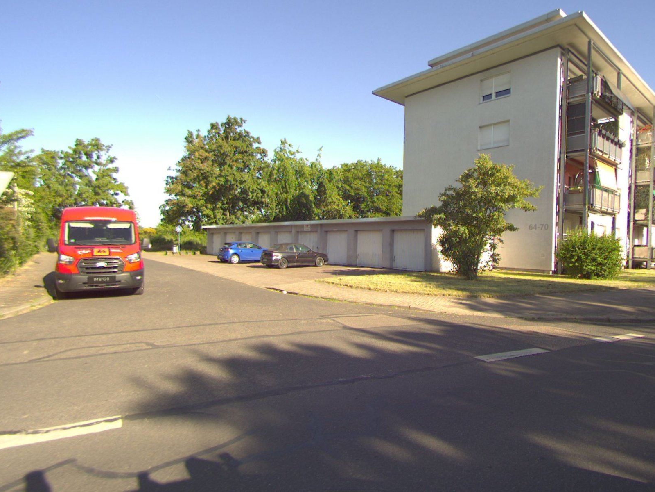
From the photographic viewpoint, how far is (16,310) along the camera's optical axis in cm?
852

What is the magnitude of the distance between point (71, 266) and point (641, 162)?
3550cm

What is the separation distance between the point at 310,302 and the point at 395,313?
7.36 ft

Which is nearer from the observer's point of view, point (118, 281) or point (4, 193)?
point (118, 281)

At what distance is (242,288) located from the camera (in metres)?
12.7

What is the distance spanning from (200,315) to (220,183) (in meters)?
43.9

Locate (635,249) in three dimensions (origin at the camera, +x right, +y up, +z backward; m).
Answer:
(23.40, -0.25, -29.43)

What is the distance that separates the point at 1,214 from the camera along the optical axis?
17.2 m

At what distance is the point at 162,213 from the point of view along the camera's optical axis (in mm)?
48326

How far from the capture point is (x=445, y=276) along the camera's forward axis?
1515 centimetres

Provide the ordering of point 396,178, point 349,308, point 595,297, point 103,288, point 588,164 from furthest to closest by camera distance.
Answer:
point 396,178
point 588,164
point 103,288
point 595,297
point 349,308

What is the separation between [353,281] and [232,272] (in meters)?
7.70

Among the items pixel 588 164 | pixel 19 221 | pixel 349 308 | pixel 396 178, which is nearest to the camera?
pixel 349 308

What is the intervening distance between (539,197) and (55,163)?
4244 cm

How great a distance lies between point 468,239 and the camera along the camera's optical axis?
56.5 ft

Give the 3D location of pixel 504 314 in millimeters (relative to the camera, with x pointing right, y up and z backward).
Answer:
(4102, -1513, -9090)

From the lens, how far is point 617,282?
14404 mm

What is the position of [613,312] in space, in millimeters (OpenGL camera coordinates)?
(6973, -1550, -9465)

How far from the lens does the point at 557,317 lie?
8.88 m

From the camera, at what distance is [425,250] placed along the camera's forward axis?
19960 mm

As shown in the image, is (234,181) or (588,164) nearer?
(588,164)

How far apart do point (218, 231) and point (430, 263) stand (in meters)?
25.1

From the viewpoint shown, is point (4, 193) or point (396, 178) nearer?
point (4, 193)
